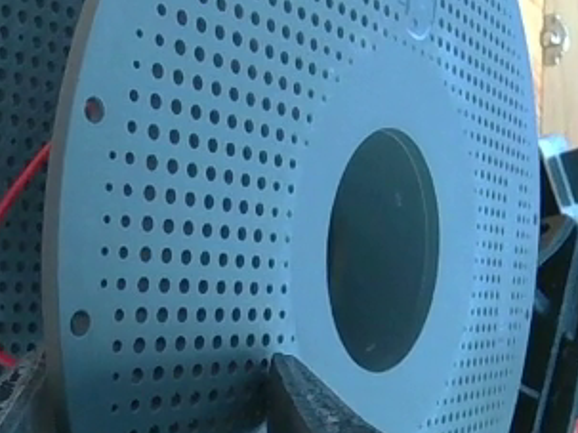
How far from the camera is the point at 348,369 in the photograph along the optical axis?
0.175 meters

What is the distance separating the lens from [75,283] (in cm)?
11.3

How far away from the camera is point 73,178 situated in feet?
0.370

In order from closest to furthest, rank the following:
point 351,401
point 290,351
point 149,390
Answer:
point 149,390, point 290,351, point 351,401

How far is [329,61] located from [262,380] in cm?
6.3

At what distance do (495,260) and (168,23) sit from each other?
0.469ft

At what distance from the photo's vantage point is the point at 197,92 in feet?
0.436

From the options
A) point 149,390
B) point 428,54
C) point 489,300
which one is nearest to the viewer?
point 149,390

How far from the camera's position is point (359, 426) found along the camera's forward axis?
11.0 cm

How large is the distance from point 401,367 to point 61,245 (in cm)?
10.8

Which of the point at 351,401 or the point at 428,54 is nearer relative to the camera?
the point at 351,401

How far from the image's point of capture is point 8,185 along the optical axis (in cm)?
17.3

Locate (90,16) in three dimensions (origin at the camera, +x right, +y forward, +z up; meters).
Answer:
(-0.028, 0.116, 0.028)

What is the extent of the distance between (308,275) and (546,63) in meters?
0.358

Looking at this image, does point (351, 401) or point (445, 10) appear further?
point (445, 10)

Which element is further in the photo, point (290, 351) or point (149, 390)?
point (290, 351)

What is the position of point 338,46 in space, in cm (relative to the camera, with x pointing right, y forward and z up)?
(0.9, 16.7, 3.3)

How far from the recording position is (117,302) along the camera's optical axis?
12.0 cm

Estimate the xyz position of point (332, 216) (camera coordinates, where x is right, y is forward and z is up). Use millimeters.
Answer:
(9, 180, 0)

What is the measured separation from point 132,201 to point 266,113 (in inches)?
1.38

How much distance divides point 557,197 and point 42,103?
24.1 centimetres

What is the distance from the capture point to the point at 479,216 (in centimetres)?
23.1

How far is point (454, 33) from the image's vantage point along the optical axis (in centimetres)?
21.2
